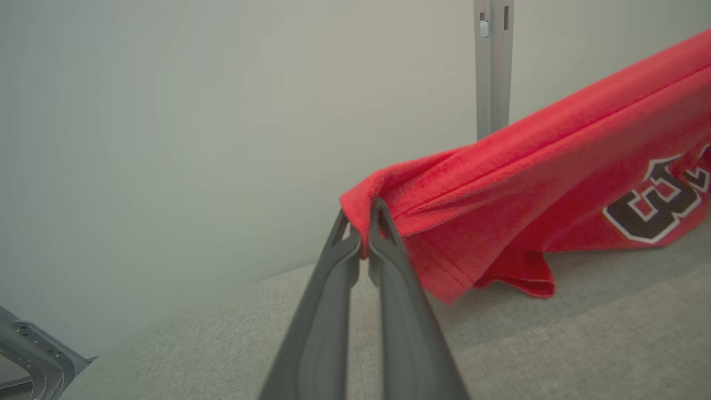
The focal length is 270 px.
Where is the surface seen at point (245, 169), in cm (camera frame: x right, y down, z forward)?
(-19.1, -3.2, 45.7)

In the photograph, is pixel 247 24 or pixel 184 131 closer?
pixel 247 24

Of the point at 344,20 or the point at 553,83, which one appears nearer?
the point at 344,20

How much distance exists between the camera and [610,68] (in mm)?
490

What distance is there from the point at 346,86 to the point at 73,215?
1.694 feet

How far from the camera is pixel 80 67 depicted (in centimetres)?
34.6

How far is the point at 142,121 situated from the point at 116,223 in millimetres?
204

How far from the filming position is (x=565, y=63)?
1.555 feet

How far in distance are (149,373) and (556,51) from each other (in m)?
0.685

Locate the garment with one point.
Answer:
(527, 184)

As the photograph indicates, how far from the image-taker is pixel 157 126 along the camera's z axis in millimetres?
401

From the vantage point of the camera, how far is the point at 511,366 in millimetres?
135

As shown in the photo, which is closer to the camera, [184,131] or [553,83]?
[184,131]

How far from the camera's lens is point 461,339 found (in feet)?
0.504

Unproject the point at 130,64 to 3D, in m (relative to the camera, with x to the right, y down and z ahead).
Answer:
(-0.313, -0.171, 0.357)

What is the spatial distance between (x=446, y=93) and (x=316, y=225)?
0.340m

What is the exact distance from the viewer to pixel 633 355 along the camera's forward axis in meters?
0.123

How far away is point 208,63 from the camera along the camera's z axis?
0.375m
